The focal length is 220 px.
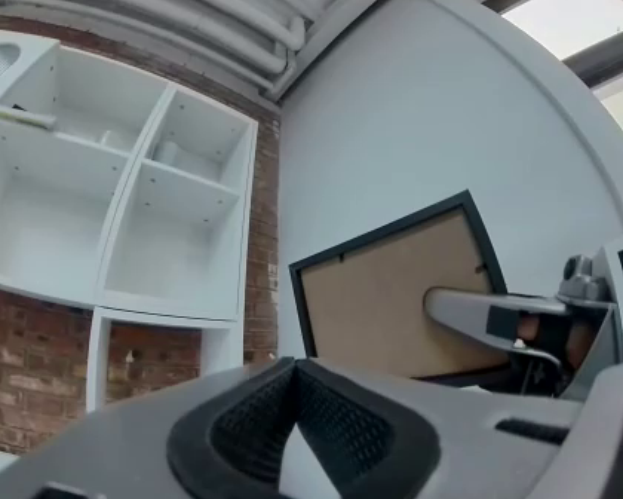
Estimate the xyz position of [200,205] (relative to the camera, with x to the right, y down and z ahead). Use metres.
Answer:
(-0.314, -0.127, 0.588)

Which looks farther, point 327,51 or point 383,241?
point 327,51

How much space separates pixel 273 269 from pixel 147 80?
836 millimetres

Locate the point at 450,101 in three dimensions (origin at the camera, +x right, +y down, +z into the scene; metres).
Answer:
(0.415, -0.436, 0.539)

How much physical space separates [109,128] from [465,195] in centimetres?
95.8

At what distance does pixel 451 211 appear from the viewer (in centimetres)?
16.9

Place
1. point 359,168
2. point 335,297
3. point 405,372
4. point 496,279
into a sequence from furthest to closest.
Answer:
point 359,168 > point 335,297 > point 405,372 > point 496,279

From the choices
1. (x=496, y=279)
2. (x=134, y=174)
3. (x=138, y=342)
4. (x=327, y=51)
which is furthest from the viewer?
(x=327, y=51)

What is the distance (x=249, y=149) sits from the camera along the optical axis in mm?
645

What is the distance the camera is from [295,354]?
0.784 meters

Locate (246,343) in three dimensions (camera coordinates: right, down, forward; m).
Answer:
(-0.239, 0.354, 0.774)

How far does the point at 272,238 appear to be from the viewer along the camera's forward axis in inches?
40.28

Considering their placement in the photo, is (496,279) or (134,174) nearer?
(496,279)

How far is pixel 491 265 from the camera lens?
0.478 feet

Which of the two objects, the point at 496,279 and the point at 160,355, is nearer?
the point at 496,279

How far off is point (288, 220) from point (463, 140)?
73.9cm

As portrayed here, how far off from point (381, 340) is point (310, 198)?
797 millimetres

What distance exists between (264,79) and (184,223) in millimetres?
1009

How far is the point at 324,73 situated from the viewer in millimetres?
1110

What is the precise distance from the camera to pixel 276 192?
3.728 feet

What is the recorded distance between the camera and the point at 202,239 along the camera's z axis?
27.40 inches

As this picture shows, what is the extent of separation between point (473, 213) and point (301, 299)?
19.4 centimetres

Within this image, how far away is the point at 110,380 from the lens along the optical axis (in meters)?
0.409
